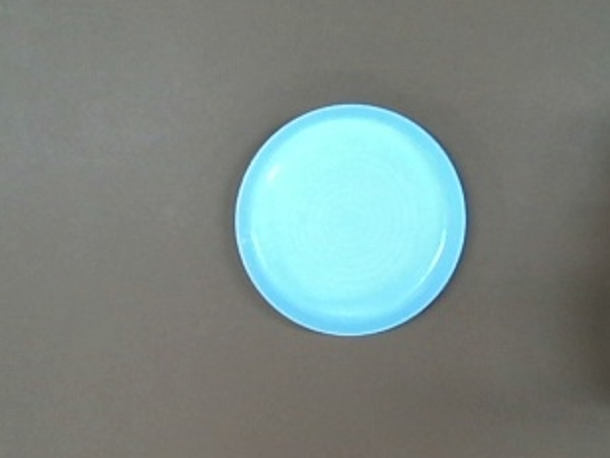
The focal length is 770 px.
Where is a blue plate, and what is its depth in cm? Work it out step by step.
Position in the image: (352, 196)
Edges: (235, 220), (464, 220)
Apparent size = 464 − 235 = 229 px
True size ≈ 18.6 cm
Distance = focal length × true size / apparent size = 770 × 18.6 / 229 = 62.5 cm
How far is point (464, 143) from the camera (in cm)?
62.5
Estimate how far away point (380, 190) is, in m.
0.62
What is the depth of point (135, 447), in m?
0.68
